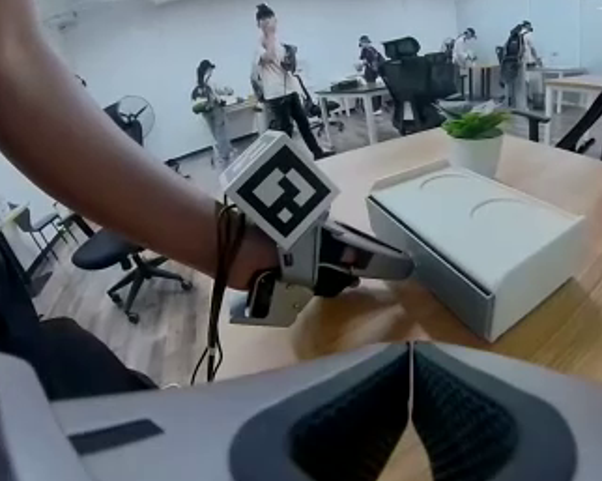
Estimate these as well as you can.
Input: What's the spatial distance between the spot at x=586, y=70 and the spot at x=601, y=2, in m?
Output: About 1.262 metres apart.
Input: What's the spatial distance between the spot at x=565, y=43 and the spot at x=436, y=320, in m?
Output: About 6.069 metres apart.
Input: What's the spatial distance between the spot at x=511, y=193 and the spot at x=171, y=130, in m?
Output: About 6.037 metres apart.
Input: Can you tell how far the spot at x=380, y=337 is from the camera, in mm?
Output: That's 278 millimetres.
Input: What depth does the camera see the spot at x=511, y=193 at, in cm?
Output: It's roughly 27.3 centimetres from the lens.
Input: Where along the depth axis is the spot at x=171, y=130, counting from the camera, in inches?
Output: The camera is 208.1 inches from the spot at x=171, y=130.
